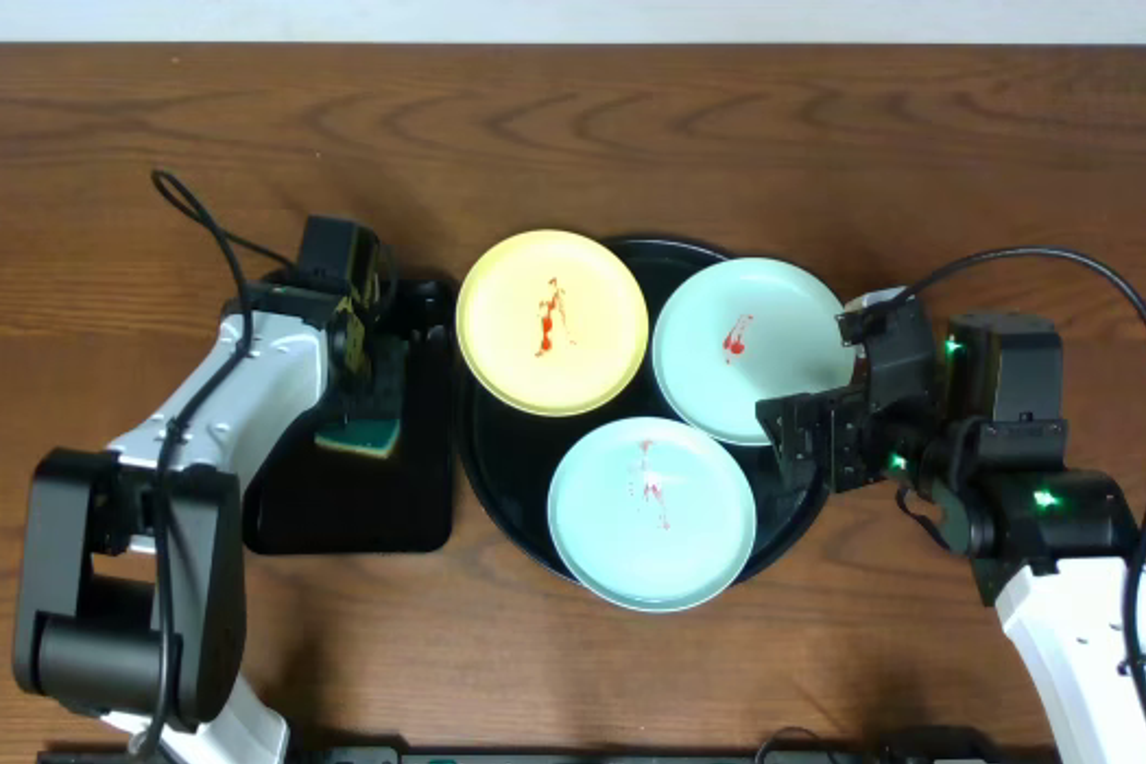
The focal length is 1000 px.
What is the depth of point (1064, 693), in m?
0.49
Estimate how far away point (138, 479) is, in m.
0.48
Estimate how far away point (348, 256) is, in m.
0.72
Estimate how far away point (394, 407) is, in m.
0.82
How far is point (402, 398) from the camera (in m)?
0.83
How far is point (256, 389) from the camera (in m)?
0.56
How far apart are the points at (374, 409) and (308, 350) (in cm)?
21.4
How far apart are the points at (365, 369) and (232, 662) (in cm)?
31.9
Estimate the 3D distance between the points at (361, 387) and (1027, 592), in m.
0.49
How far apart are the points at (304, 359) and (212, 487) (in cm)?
16.3
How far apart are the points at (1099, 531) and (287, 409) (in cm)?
45.3
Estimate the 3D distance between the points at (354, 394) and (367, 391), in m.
0.03
